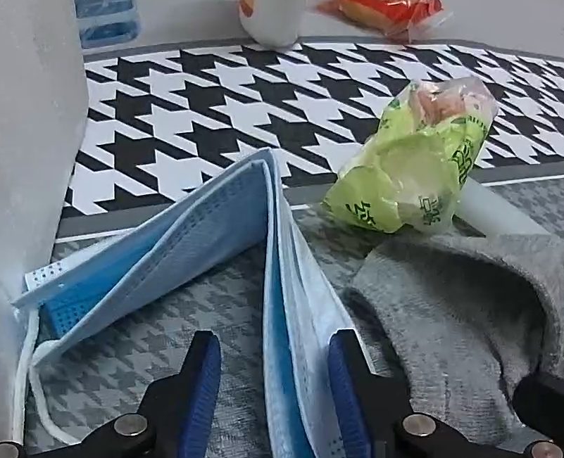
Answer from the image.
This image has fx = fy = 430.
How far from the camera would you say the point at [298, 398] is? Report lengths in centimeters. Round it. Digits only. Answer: 10
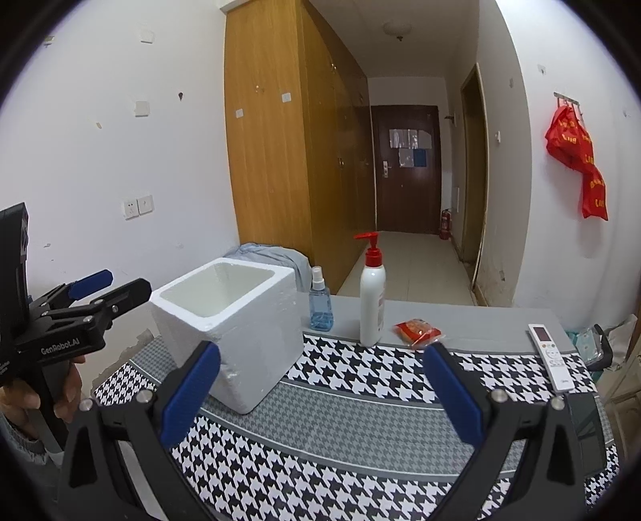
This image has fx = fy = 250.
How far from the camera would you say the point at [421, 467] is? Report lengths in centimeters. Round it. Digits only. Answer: 20
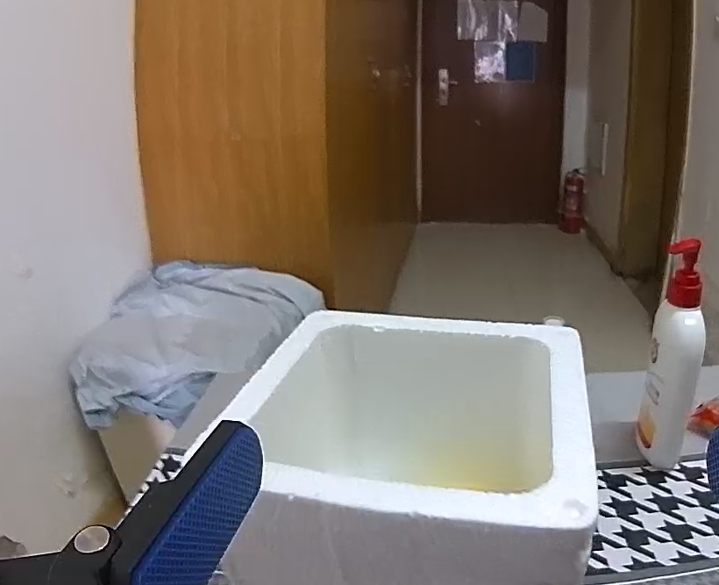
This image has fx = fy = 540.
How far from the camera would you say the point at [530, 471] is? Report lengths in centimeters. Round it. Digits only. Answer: 33
